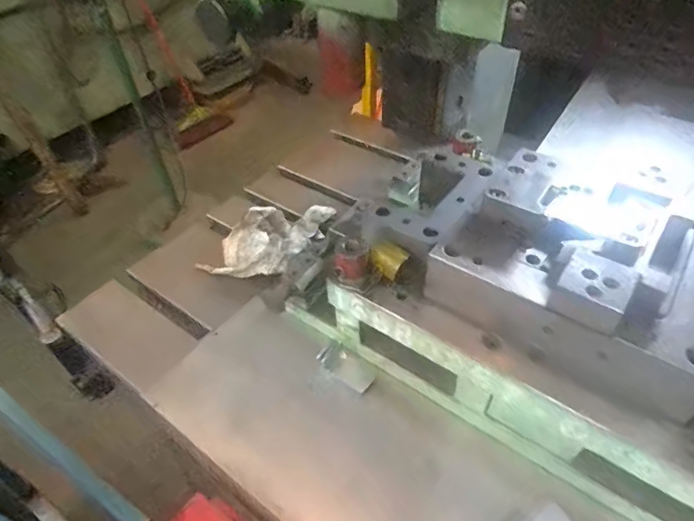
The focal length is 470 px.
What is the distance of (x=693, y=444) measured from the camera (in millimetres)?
429

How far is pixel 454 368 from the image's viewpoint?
0.54 m

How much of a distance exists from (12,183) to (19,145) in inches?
10.26

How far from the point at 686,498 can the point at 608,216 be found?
0.924ft

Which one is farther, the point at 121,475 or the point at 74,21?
the point at 74,21

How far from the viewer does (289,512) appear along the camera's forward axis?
52.8 centimetres

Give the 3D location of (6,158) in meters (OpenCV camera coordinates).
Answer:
(-1.687, -0.504, 2.325)

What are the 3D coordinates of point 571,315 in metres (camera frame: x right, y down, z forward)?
(0.213, 0.052, 0.446)

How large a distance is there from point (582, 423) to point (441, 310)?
18.0 centimetres

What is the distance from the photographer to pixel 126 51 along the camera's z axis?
232.3 centimetres

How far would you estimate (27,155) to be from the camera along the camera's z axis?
91.60 inches

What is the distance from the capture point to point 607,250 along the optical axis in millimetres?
471

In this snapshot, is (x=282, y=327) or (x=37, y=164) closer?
(x=282, y=327)

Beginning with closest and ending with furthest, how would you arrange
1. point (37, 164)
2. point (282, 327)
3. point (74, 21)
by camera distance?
1. point (282, 327)
2. point (74, 21)
3. point (37, 164)

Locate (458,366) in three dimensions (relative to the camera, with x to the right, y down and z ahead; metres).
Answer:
(0.125, 0.119, 0.526)

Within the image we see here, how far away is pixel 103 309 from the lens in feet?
2.42

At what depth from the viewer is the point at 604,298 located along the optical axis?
16.78 inches

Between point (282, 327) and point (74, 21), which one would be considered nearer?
point (282, 327)

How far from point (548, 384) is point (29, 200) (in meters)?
2.58

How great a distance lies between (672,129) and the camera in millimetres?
1069

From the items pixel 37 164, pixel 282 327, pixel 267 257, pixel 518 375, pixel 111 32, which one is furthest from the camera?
pixel 37 164

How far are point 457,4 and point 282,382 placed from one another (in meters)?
0.49

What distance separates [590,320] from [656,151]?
34.57 inches
